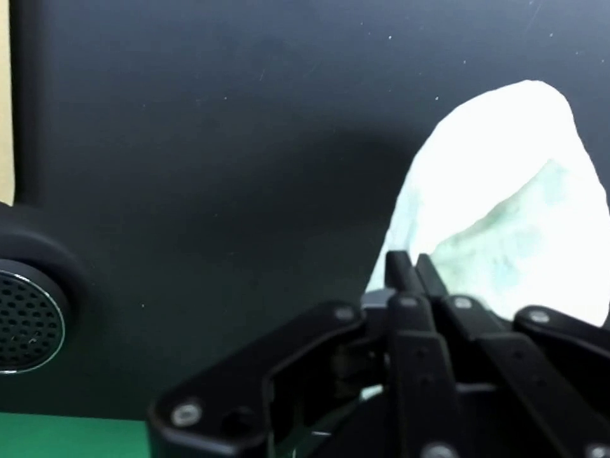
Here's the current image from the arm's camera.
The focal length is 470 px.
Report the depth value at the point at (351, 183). ~35.8 cm
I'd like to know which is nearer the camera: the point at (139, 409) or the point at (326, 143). the point at (326, 143)
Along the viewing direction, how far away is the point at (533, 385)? ~8.7 cm
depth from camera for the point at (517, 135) ~16.3 cm
